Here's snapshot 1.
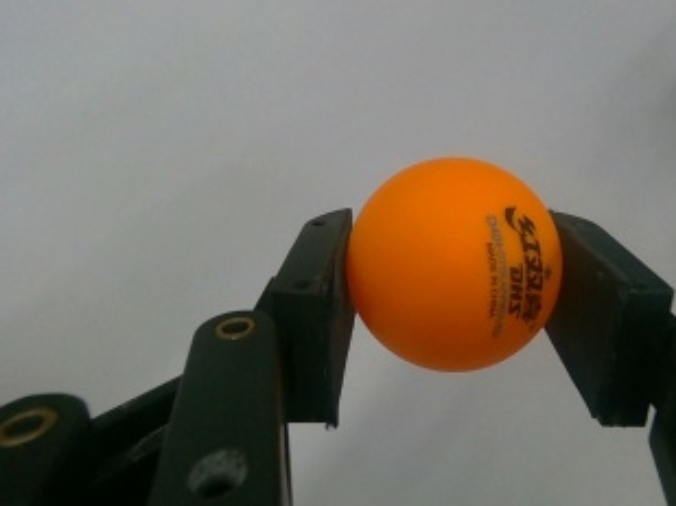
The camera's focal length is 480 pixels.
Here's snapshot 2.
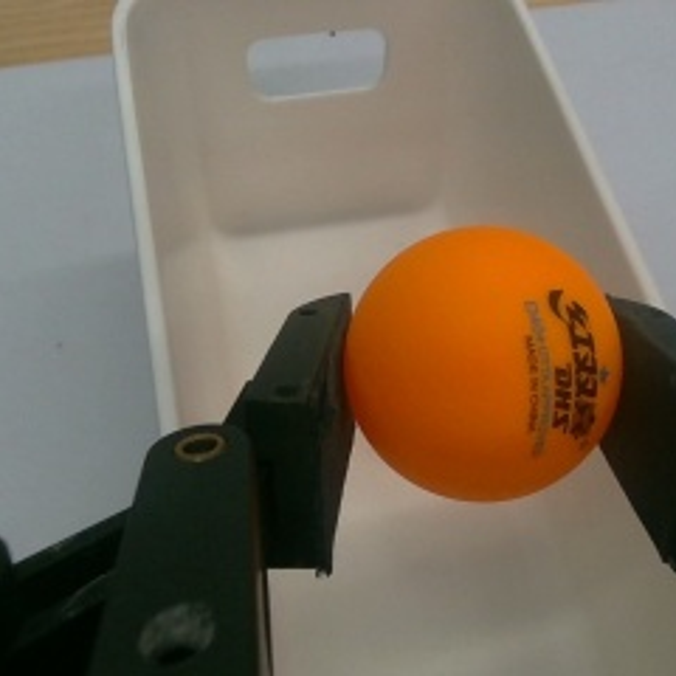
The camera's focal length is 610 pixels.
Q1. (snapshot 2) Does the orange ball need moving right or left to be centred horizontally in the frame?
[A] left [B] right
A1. A

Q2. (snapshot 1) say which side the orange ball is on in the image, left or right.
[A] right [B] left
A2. A

